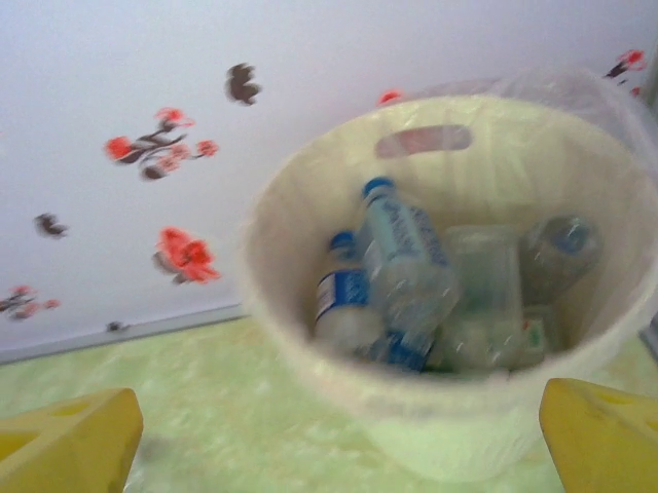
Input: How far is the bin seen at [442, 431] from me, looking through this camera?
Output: 25.5cm.
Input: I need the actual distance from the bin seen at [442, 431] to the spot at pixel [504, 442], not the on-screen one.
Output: 7.7cm.
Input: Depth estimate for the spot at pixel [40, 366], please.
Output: 65.9cm.
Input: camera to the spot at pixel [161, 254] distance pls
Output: 56.8cm.
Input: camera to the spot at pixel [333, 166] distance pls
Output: 37.3cm.
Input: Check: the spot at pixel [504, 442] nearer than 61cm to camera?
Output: Yes.
